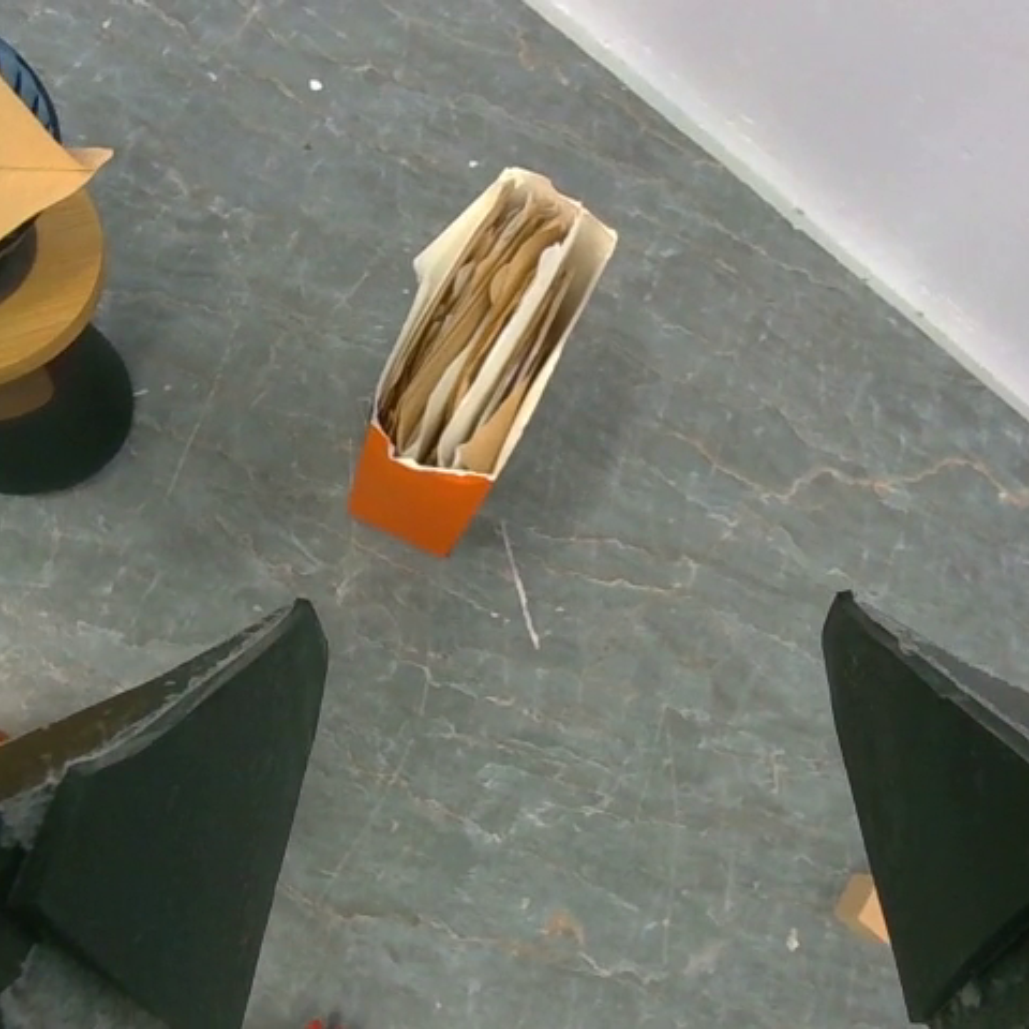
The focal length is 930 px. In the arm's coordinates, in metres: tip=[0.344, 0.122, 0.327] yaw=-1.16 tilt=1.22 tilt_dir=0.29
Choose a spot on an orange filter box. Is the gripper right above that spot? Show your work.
Orange filter box: at (515, 262)
Where the gripper would land: (374, 751)
Error right in the picture: about 0.032 m
Error up in the picture: about 0.191 m
Picture right, in the arm's axes = (cos(yaw), sin(yaw)) = (cos(-1.16), sin(-1.16)) = (0.399, -0.917)
Picture up, in the arm's axes = (-sin(yaw), cos(yaw)) = (0.917, 0.399)
Move = error right * picture right + error up * picture up = 0.032 * (0.399, -0.917) + 0.191 * (0.917, 0.399) = (0.188, 0.047) m
Goal = tip + move = (0.344, 0.122) + (0.188, 0.047) = (0.532, 0.169) m
Distance to move = sqrt(0.188^2 + 0.047^2) = 0.194 m
Lined up (within 0.02 m)? 0.194 >= 0.02, so no
